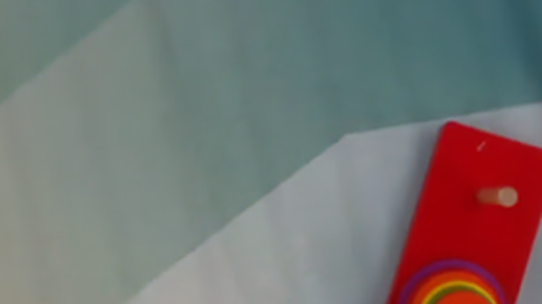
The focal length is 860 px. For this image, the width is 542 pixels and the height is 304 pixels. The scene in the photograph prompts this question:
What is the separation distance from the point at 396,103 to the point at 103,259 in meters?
0.169

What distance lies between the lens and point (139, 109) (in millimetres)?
442

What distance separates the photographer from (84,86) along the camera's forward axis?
0.444m

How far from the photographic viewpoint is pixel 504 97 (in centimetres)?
43.1

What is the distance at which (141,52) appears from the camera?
44.3 centimetres

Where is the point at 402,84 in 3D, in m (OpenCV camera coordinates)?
(0.067, -0.034, 0.435)

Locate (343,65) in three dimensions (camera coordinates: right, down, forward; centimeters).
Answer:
(3.7, -4.4, 43.7)

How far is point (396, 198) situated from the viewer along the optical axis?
43.3 cm

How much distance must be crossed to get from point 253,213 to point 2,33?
0.158 metres

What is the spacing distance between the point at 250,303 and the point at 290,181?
0.065 meters

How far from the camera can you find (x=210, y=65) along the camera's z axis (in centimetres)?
44.1

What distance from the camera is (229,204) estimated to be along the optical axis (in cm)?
43.8

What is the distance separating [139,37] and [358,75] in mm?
113

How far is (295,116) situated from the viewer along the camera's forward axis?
437 mm

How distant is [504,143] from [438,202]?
0.044m

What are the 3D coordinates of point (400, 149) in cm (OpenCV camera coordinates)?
(6.6, -0.1, 43.4)

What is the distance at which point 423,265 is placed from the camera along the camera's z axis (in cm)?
42.2

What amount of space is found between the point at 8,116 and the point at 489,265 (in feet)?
0.833
